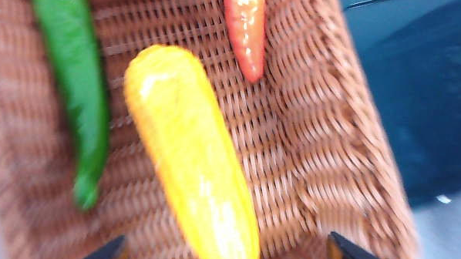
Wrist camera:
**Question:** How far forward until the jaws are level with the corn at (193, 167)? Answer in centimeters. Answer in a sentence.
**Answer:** In the pointing direction, the distance still to close between the jaws and the corn at (193, 167) is 7.1 cm.

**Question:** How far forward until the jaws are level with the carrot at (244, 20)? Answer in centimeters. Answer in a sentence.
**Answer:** In the pointing direction, the distance still to close between the jaws and the carrot at (244, 20) is 13.6 cm.

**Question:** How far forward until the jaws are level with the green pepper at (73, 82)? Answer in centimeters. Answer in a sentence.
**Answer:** In the pointing direction, the distance still to close between the jaws and the green pepper at (73, 82) is 10.4 cm.

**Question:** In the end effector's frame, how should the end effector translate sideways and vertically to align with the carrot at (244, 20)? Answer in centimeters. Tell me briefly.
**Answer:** Go 0.9 cm right and 7.6 cm up.

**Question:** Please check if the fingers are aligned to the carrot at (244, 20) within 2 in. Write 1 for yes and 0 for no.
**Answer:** 0

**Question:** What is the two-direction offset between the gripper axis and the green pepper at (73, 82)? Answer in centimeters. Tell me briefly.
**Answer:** Move the gripper 9.2 cm left and 4.1 cm up.

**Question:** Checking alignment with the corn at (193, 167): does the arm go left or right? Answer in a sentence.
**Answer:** To bring the tool in line with the corn at (193, 167), nudge it left.

